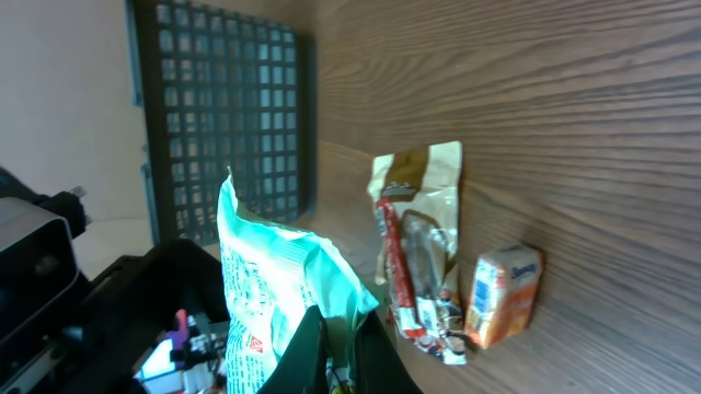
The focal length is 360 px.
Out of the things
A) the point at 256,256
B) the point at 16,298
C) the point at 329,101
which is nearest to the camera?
the point at 256,256

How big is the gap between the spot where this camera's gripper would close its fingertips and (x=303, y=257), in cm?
2.2

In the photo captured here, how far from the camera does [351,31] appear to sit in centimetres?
50.5

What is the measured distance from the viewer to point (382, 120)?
45.7 centimetres

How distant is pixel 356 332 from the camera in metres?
0.078

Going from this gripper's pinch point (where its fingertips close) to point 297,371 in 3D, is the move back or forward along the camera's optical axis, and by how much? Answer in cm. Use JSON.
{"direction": "back", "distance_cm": 3.4}

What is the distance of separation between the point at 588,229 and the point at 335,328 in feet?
0.785

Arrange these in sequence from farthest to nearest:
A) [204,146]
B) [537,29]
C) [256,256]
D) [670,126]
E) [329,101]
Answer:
[329,101] > [204,146] > [537,29] > [670,126] > [256,256]

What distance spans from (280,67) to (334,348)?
56.4 cm

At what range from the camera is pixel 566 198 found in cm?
26.0

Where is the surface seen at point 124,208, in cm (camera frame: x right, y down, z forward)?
(-56.2, 3.4, 88.8)

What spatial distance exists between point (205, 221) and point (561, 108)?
19.59 inches

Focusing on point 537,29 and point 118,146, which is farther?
point 118,146

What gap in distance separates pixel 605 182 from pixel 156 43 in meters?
0.533

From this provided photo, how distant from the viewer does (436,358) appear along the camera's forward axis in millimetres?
408

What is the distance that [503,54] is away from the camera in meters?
0.294

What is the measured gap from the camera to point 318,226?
2.212 ft

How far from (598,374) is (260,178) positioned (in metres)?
0.500

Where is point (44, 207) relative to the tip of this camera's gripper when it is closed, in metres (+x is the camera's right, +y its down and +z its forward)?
(-0.126, -0.030, 0.052)

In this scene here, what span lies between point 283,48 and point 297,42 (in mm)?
29

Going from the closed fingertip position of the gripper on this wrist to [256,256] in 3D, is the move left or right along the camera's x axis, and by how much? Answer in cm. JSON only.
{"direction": "left", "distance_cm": 2.8}

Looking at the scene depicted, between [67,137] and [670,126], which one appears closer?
[670,126]

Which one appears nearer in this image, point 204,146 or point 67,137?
point 204,146

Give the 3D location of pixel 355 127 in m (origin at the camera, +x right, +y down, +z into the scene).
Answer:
(0.012, -0.098, 0.517)

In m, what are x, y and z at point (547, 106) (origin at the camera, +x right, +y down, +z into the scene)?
(0.150, -0.067, 0.266)

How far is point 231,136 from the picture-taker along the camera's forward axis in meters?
0.556

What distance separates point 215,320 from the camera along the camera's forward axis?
216 mm
